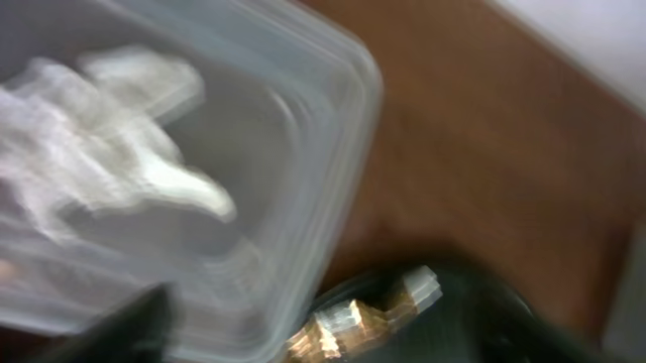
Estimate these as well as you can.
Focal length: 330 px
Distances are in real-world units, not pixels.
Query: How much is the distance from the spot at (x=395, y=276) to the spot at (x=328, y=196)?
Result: It's about 102 mm.
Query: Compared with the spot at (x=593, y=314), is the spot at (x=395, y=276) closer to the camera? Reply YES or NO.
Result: YES
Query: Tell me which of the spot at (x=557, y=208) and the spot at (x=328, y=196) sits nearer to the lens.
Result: That would be the spot at (x=328, y=196).
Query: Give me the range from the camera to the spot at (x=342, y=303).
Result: About 295 mm from the camera.
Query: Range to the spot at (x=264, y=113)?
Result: Depth: 272 mm.
